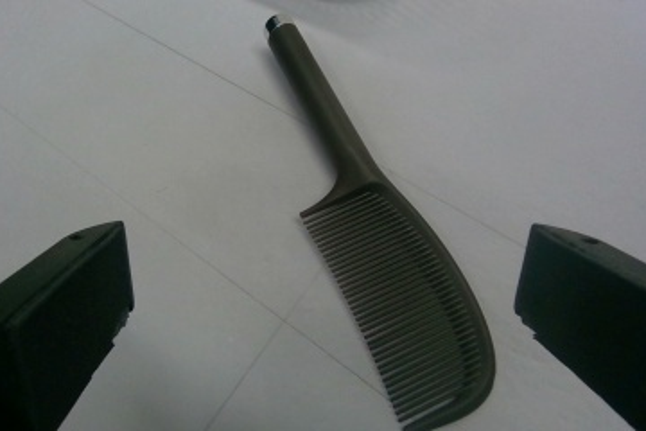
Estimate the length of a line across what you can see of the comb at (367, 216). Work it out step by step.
True size: about 4.7 cm
Edge pixels: (315, 242), (404, 199)
Size in the image = sqrt((404 - 315)^2 + (242 - 199)^2) = 99 px
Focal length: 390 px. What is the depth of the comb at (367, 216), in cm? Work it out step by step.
Depth = focal length * true size / size in the image = 390 * 4.7 / 99 = 18.5 cm
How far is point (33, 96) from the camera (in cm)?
24.2
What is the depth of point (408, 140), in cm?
20.9
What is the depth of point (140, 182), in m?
0.213
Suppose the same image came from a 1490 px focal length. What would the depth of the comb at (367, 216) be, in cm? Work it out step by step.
Depth = focal length * true size / size in the image = 1490 * 4.7 / 99 = 70.7 cm
